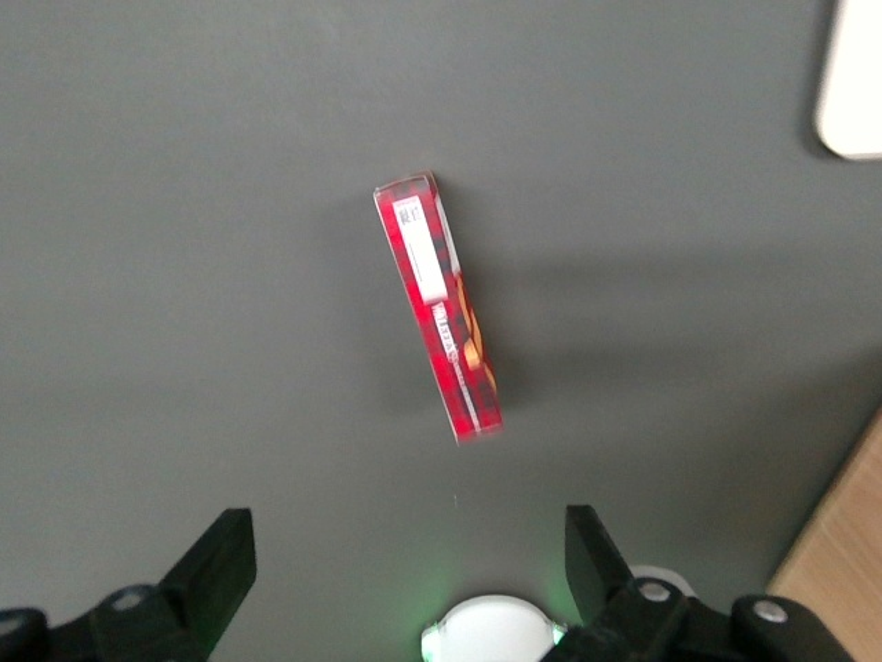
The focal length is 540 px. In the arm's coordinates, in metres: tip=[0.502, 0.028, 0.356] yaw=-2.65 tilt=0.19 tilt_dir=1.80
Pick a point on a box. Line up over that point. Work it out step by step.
Box: at (408, 203)
Where the gripper would land: (444, 284)
Offset right in the picture ≈ -0.026 m
Offset up in the picture ≈ 0.064 m
Picture right, in the arm's axes = (cos(yaw), sin(yaw)) = (cos(-2.65), sin(-2.65)) = (-0.882, -0.472)
Picture up, in the arm's axes = (-sin(yaw), cos(yaw)) = (0.472, -0.882)
Move = offset right × picture right + offset up × picture up = -0.026 × (-0.882, -0.472) + 0.064 × (0.472, -0.882) = (0.053, -0.044) m
Goal = tip + move = (0.502, 0.028) + (0.053, -0.044) = (0.555, -0.016) m
Distance to move = √(0.053² + (-0.044)²) = 0.069 m
Lined up before the move (within 0.02 m)? 0.069 ≥ 0.02, so no
